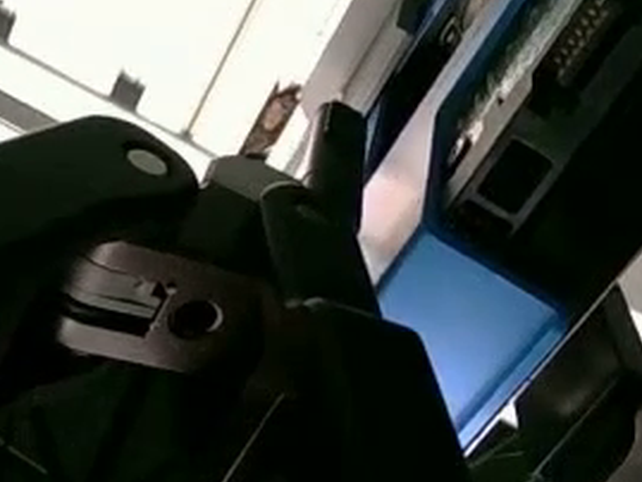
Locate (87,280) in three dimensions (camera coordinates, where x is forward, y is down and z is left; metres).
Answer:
(0.101, 0.004, 0.025)

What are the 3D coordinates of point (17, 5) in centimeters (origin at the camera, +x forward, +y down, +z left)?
(26.9, -6.5, 8.3)

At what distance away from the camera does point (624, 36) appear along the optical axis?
0.327 feet

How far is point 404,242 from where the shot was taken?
0.370 feet

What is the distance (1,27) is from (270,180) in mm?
176

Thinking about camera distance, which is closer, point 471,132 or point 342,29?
point 471,132

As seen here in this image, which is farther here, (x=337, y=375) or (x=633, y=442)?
(x=633, y=442)

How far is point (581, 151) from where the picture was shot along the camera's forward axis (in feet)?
0.343

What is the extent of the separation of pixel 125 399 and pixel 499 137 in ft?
0.168

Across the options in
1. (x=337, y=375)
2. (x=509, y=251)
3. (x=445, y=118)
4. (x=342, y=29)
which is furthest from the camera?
(x=342, y=29)

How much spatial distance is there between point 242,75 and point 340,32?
0.106 ft

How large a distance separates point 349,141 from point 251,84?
5.10 inches

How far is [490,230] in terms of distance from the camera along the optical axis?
111 mm

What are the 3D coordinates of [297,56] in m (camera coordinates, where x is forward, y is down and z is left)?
(0.267, -0.051, 0.006)

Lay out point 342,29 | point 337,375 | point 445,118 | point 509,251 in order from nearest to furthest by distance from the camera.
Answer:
1. point 337,375
2. point 509,251
3. point 445,118
4. point 342,29

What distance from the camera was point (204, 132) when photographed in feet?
0.920

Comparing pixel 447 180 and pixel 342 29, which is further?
pixel 342 29

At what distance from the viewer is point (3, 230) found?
0.292ft

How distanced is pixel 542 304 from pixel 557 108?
2.3 cm

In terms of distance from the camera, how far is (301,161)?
278 mm

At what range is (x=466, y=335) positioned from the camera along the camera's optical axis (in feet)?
0.379

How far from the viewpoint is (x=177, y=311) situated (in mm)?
105

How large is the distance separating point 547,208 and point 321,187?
0.035 metres
